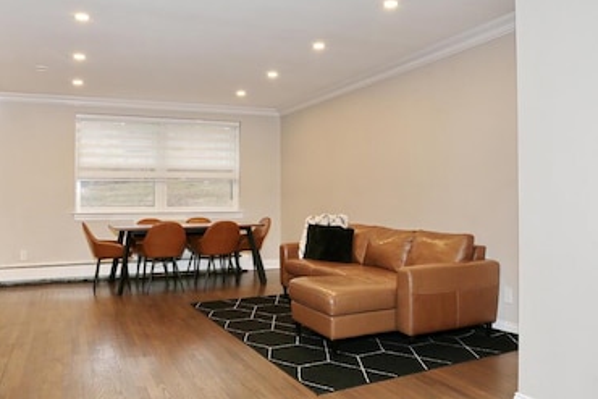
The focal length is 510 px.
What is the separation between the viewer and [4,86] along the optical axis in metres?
6.43

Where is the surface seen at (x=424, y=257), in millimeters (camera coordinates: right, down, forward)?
(1159, 537, 4659)

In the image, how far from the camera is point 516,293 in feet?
13.7

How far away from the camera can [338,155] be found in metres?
6.76

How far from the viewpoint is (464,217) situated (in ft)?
15.3

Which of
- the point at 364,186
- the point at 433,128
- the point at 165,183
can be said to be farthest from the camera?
the point at 165,183

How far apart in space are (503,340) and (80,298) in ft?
14.8

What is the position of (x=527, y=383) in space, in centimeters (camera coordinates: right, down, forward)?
(117, 94, 258)

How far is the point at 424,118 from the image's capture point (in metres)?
5.19

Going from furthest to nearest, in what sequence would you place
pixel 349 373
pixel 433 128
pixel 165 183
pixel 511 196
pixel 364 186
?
pixel 165 183
pixel 364 186
pixel 433 128
pixel 511 196
pixel 349 373

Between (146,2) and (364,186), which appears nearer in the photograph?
(146,2)

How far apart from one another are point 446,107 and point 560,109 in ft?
8.29

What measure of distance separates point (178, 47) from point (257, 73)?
1255 mm

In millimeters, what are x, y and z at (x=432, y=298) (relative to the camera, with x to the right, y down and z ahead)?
(1033, 762, 3901)

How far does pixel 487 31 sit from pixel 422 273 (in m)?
2.15

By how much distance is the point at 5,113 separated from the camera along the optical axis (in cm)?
691

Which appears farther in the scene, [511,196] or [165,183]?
[165,183]

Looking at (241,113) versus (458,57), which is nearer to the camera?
(458,57)

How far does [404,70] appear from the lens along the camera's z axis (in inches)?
215

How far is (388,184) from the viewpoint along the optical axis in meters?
5.76

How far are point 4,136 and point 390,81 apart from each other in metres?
5.16

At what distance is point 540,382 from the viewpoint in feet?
8.22

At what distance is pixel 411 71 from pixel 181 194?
4132 millimetres
